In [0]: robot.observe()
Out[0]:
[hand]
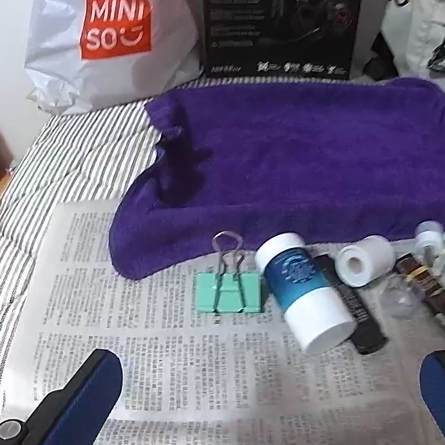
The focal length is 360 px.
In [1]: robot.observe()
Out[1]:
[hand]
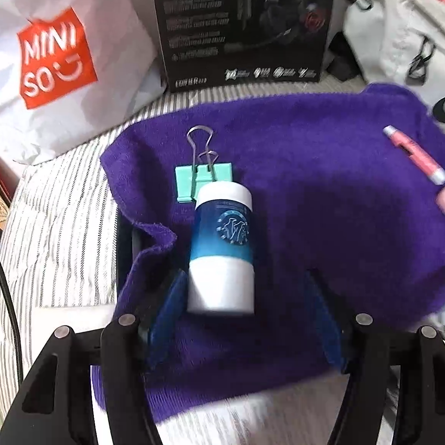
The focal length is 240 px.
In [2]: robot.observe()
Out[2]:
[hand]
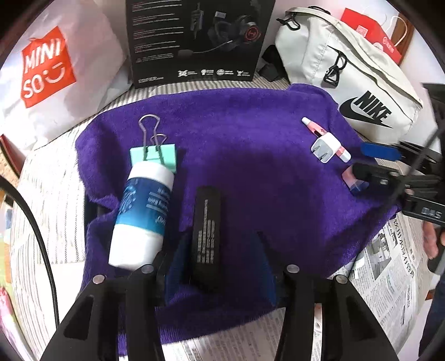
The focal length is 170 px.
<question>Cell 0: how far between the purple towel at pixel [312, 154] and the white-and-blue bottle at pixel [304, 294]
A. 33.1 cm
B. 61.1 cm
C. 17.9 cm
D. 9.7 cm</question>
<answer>C</answer>
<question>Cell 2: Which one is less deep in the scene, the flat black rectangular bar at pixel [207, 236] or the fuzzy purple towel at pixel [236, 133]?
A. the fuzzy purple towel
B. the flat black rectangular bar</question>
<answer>B</answer>
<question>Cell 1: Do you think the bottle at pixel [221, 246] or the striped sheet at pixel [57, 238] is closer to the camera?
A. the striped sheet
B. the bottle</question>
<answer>B</answer>
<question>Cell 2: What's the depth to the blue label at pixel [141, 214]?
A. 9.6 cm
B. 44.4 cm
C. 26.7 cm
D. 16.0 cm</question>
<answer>A</answer>
